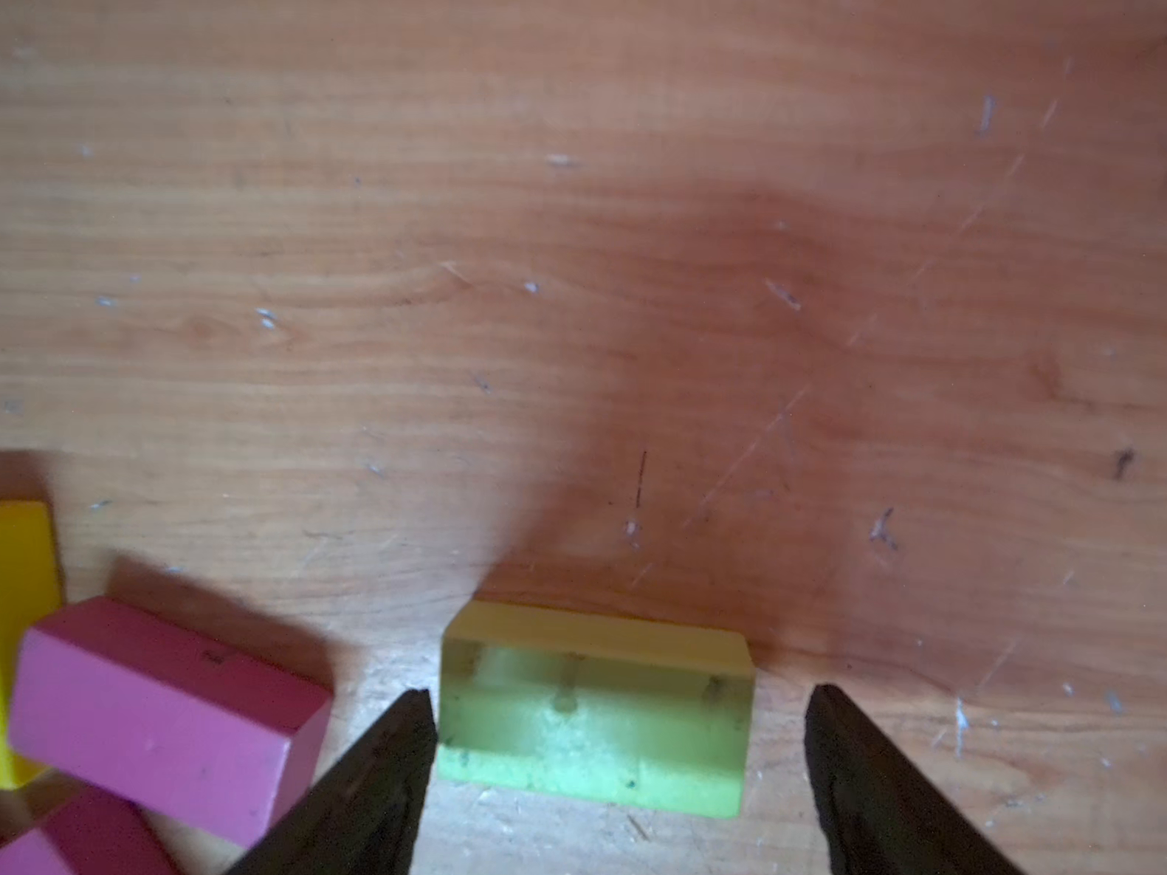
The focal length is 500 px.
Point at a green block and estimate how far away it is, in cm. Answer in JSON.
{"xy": [587, 712], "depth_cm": 9.0}
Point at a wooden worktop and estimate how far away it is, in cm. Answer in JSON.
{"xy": [618, 267], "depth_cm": 10.2}
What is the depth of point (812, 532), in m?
0.105
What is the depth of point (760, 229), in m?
0.099
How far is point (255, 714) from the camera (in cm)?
10.4
